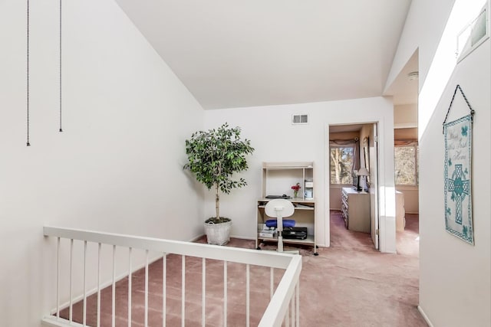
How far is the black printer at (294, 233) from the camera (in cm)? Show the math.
Endpoints: (282, 232), (307, 233)
Physical size ~ 37.8 cm
Size in the image = sqrt((307 - 282)**2 + (233 - 232)**2) = 25 px
Focal length ~ 240 px
Depth = focal length * physical size / size in the image = 240 * 37.8 / 25 = 362.9 cm
